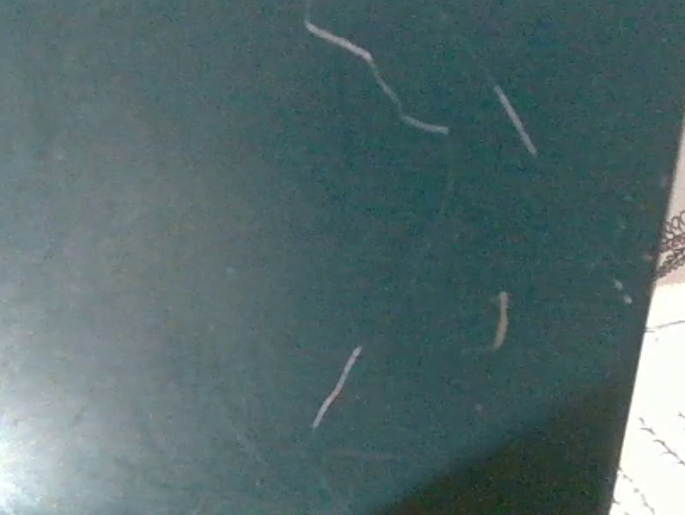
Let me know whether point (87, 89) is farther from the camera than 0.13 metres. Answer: no
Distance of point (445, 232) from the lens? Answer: 0.056 metres
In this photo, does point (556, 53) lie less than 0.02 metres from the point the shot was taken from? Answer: no
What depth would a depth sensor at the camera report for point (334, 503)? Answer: 0.061 metres
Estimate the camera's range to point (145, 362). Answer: 0.061 metres
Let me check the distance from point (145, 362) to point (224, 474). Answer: 0.013 metres
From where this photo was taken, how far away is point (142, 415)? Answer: 0.062 metres
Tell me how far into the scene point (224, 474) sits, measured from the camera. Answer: 0.062 metres
